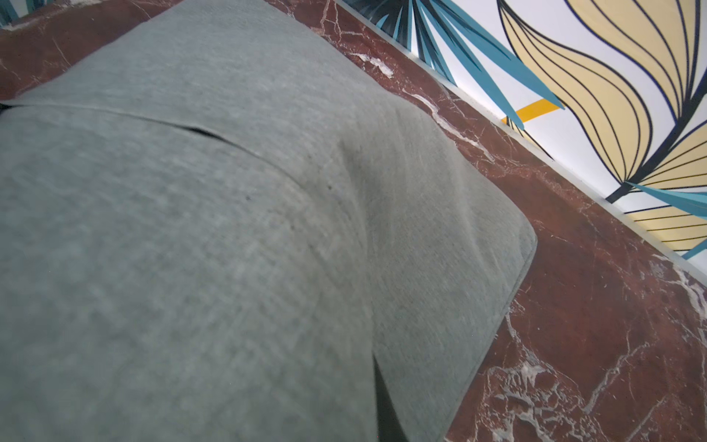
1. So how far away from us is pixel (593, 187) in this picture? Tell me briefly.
Maybe 31.4 cm.
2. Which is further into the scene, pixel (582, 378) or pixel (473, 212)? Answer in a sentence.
Pixel (582, 378) sits farther back.
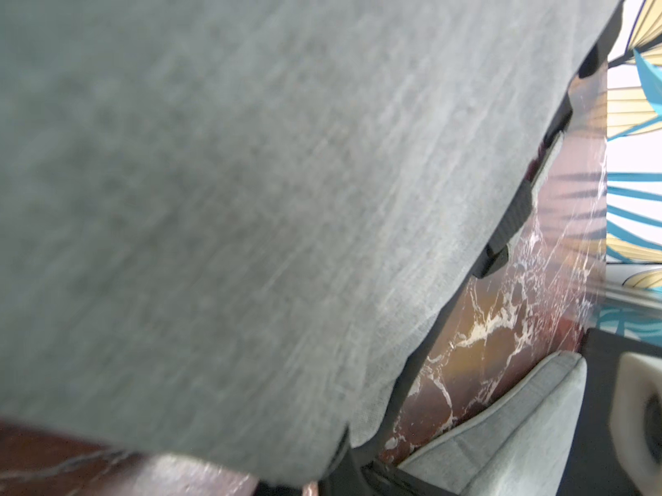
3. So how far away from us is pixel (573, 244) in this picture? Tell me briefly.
Maybe 36.5 cm.
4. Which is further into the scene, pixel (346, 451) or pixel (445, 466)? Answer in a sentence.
Pixel (445, 466) sits farther back.
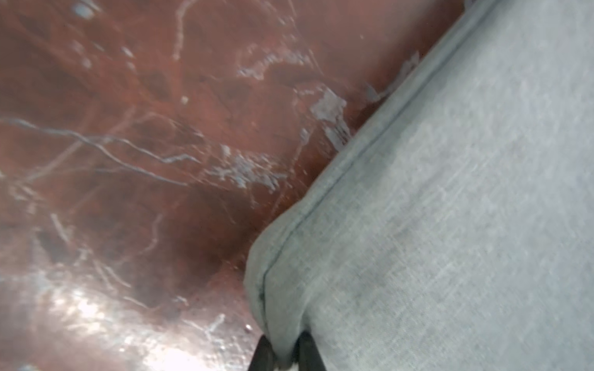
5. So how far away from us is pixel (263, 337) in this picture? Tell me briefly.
Maybe 8.8 cm.
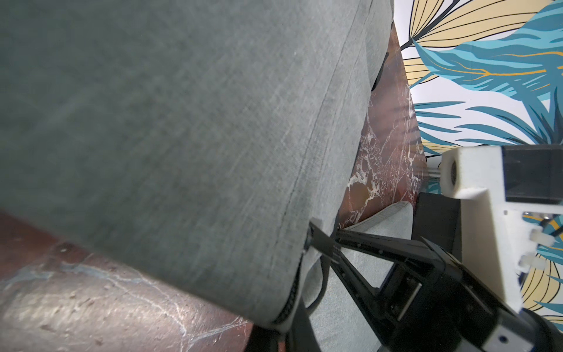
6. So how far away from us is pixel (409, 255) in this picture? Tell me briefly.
Maybe 13.1 cm.
